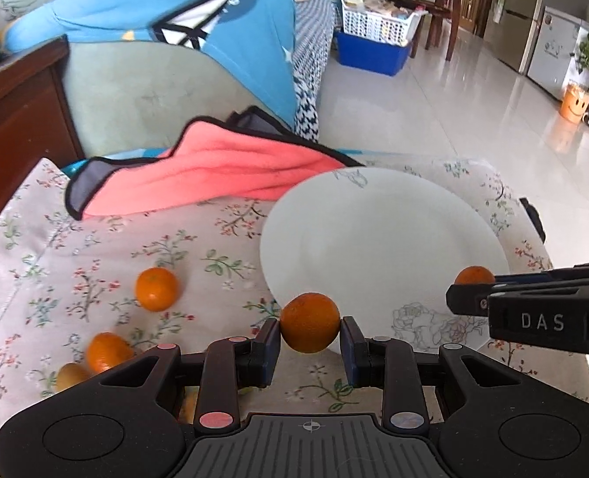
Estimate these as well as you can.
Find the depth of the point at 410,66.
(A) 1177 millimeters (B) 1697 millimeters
B
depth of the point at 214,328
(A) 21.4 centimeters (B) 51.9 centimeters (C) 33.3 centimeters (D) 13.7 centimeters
A
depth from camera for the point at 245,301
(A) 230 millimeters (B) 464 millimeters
A
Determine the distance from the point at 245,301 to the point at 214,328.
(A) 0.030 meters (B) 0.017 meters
A
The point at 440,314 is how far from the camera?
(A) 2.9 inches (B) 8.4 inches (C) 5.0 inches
B
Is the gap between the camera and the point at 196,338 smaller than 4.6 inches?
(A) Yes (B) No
B
